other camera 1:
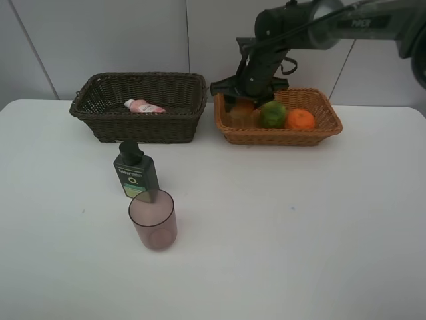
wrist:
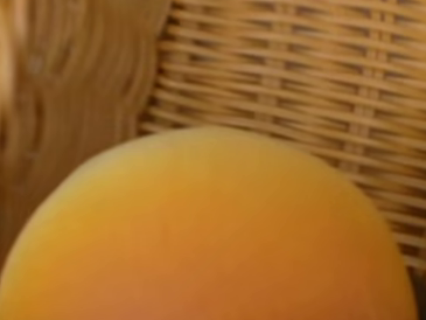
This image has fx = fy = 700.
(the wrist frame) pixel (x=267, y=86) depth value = 0.196m
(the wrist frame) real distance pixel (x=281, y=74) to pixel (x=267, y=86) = 0.005m
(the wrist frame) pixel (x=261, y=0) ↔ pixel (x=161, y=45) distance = 0.031m
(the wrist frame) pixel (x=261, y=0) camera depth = 0.196m
